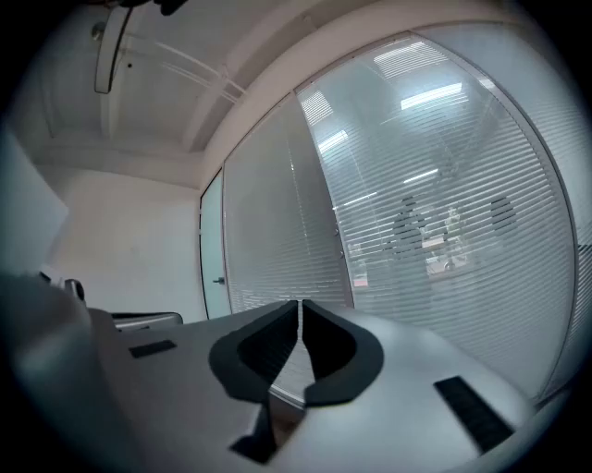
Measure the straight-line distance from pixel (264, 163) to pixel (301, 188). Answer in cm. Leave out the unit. 46.5
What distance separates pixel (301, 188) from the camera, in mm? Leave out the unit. 795
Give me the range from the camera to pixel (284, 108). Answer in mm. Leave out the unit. 925
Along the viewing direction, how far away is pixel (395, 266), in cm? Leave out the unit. 48.9
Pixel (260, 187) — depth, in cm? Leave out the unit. 102.3
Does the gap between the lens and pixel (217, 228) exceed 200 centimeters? no
